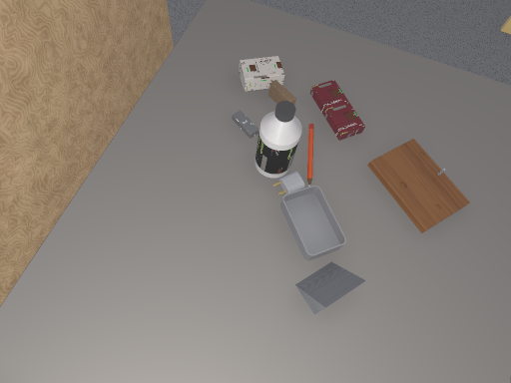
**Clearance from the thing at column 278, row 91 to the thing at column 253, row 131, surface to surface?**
76 mm

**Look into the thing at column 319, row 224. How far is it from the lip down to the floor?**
26 mm

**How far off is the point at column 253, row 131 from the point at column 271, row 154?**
113 mm

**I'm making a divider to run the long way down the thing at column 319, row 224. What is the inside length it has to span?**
109 mm

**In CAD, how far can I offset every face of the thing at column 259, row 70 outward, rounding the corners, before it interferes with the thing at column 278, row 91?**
11 mm

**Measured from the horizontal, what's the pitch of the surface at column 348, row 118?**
0 deg

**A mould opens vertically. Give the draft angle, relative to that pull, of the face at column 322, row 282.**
38 deg

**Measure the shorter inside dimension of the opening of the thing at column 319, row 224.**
67 mm

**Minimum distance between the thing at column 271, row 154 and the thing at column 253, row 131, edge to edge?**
31 mm

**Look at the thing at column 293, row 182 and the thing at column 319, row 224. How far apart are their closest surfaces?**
5 mm

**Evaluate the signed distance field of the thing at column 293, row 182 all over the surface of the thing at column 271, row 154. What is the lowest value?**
6 mm

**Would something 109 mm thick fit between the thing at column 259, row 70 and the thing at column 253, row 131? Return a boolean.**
false

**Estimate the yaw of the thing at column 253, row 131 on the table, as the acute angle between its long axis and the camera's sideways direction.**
50 deg

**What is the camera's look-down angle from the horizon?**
64 deg

